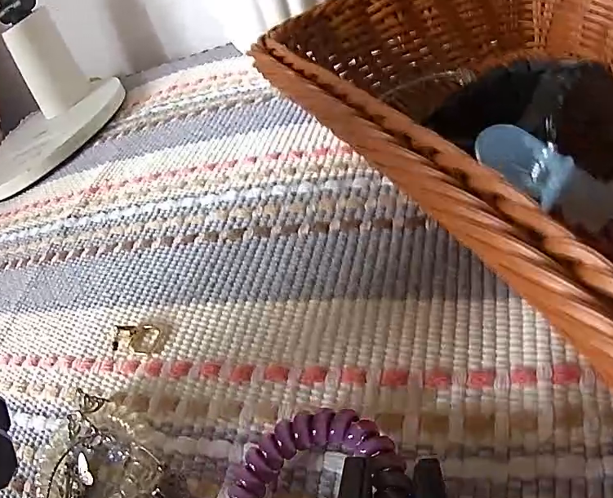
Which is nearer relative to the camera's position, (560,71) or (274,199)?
(560,71)

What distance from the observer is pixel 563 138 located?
129mm

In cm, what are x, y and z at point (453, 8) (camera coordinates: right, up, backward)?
(7.1, 13.1, -23.8)

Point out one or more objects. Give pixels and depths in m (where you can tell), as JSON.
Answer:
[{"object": "blue clip", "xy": [525, 165], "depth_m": 0.098}, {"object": "purple spiral hair tie", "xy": [264, 479]}, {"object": "dark clip", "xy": [557, 104], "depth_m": 0.127}]

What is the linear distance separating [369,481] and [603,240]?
101 millimetres

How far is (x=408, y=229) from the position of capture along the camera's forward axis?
188mm

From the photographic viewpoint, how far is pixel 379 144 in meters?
0.12

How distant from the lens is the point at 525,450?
4.52 inches

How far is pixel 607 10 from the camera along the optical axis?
211mm

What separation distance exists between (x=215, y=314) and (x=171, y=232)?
0.221 feet

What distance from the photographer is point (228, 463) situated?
0.463ft

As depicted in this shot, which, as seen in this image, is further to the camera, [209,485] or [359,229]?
[359,229]

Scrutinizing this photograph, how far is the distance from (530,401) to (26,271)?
0.892 feet

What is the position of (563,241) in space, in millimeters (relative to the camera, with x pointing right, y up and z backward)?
(44, 3, -78)

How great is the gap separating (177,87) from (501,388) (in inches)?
13.55

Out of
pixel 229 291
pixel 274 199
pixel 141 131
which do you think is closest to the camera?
pixel 229 291

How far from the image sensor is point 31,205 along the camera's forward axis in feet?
1.08

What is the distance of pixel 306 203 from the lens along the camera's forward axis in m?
0.22
